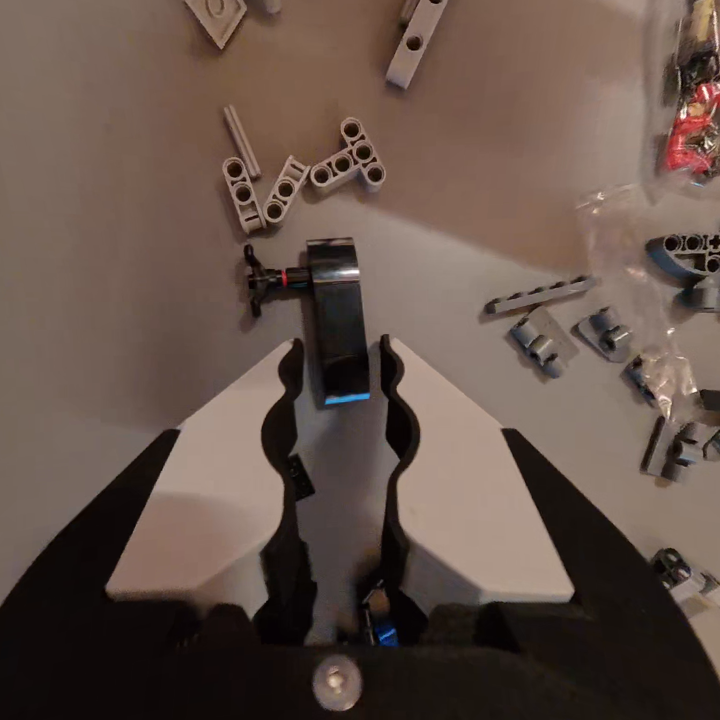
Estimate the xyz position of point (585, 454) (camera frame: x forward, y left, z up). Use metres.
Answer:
(0.169, -0.086, -0.038)

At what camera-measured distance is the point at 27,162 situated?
0.144m

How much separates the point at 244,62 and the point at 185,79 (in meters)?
0.021

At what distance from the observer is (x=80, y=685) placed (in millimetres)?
48

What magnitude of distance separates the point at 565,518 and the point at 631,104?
16.2 centimetres

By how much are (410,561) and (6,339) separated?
0.156 meters

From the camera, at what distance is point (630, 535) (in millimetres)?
173

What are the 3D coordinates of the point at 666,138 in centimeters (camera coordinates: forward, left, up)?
(16.7, -11.0, 7.9)

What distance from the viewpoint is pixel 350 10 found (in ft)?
0.504

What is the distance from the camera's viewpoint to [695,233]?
16.2 cm

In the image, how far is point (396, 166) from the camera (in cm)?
15.7

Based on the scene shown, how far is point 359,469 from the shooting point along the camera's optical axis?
0.525ft

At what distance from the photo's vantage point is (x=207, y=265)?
0.152 meters

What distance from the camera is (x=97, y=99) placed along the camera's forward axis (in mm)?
146

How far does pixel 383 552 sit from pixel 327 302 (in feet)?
0.293

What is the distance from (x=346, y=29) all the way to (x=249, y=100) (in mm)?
41

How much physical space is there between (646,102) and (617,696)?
0.622ft

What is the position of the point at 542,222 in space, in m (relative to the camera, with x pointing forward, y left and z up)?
(0.164, -0.066, 0.049)
